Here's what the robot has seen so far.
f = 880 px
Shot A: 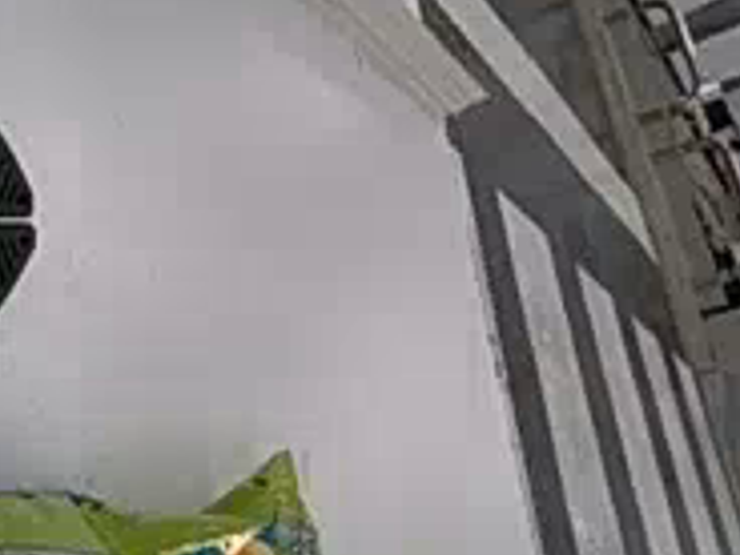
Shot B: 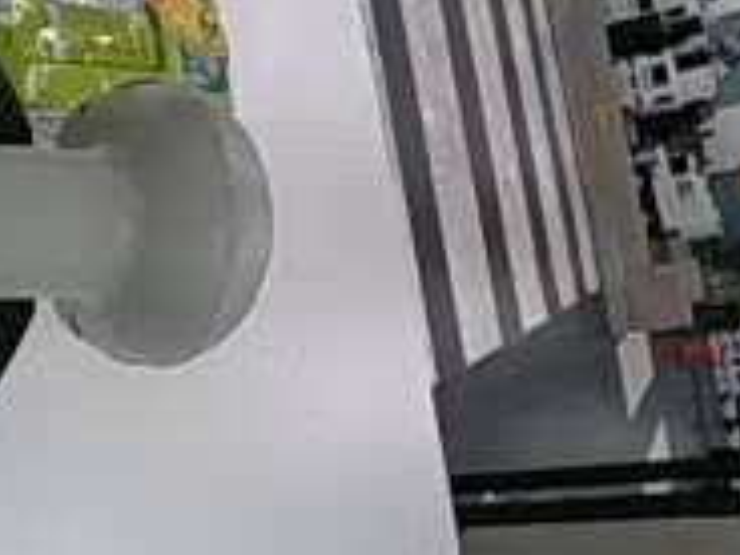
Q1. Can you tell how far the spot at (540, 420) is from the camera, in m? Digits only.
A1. 4.26

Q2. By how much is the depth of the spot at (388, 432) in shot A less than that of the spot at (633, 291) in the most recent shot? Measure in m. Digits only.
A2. 6.21

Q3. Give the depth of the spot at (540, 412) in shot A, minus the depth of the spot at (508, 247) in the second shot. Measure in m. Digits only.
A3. -1.09

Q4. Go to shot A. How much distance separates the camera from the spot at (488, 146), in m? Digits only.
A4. 3.69

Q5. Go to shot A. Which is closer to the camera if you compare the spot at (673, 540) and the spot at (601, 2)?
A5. spot at (673, 540)

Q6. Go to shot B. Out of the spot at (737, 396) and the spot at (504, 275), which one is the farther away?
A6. spot at (737, 396)

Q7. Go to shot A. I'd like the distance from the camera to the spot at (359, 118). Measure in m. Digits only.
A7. 0.58

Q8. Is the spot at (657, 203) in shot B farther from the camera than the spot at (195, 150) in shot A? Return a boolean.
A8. true

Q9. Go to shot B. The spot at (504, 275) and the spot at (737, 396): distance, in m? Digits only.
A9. 10.86

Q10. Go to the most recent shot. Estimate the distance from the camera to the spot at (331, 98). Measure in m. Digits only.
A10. 0.66

